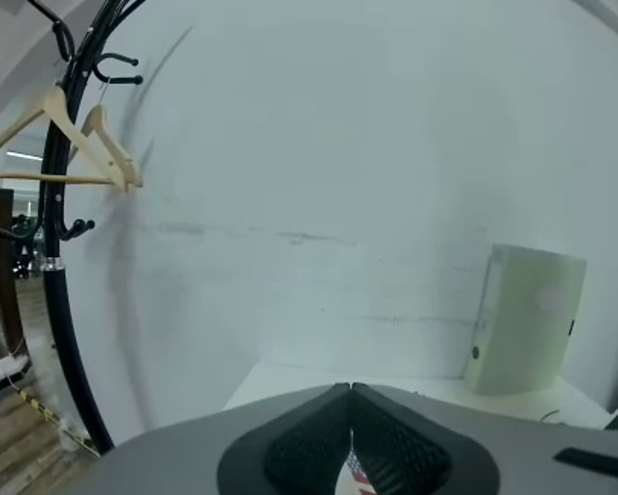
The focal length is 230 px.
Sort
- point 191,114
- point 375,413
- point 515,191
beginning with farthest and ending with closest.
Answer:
point 191,114 > point 515,191 > point 375,413

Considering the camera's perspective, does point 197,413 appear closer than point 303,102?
No

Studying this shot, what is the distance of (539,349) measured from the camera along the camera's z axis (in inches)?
12.31

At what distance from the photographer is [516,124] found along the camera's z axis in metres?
0.367

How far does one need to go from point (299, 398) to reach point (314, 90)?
1.766ft

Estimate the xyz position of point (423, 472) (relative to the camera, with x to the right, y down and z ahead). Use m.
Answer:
(0.033, 0.071, 0.047)

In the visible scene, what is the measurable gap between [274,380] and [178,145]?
1.864 ft

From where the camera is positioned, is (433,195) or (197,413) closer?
(433,195)

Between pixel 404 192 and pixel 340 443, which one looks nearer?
pixel 340 443

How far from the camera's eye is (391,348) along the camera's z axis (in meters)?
0.434

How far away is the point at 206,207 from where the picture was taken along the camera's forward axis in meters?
0.500

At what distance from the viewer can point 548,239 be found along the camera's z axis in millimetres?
362

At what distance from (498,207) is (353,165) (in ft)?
1.051

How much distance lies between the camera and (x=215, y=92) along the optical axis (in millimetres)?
490

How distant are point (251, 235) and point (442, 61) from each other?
575 millimetres

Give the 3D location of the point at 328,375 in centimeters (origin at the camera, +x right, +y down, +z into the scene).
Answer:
(3.4, 27.0, 44.2)

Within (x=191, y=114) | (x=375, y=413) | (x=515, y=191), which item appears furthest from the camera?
(x=191, y=114)

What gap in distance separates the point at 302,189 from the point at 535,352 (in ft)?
1.994

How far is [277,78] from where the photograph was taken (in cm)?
46.2

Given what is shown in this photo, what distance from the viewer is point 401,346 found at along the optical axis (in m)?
0.431

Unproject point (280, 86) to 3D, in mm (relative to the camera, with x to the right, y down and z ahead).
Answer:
(-71, -354, 461)

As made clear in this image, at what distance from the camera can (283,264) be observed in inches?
18.53

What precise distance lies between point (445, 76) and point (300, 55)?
0.323m
